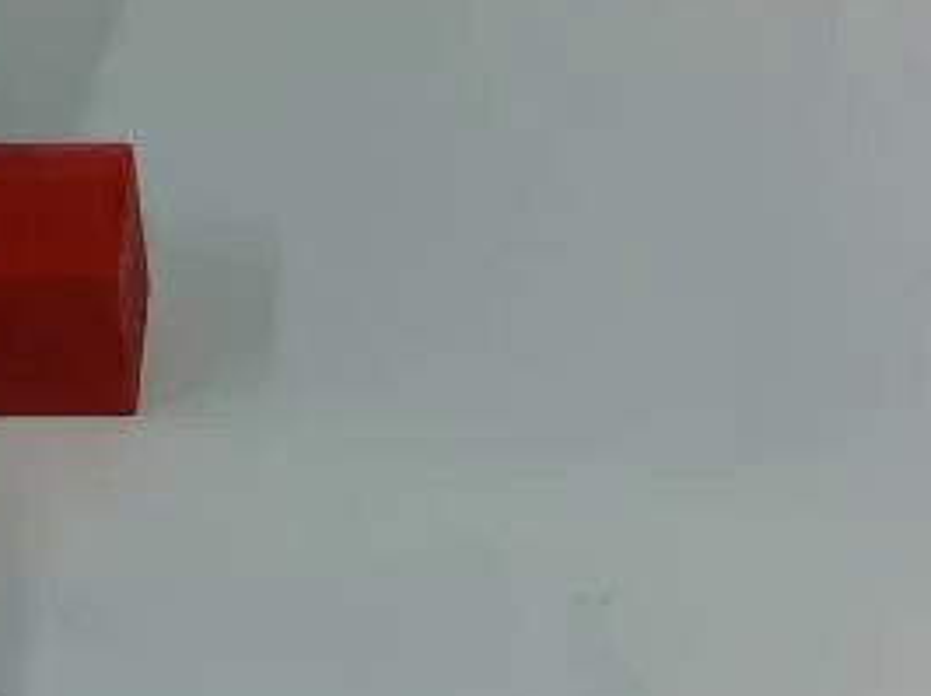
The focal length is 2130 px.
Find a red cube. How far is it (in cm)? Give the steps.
Location: (33, 236)
Edges: (33, 145), (33, 414)
Span in pixels = 414 − 145 = 269 px
True span ≈ 6.6 cm
Depth = focal length × true span ÷ span in pixels = 2130 × 6.6 ÷ 269 = 52.3 cm
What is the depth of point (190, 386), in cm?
53.5
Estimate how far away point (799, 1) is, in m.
0.619
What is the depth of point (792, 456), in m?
0.508
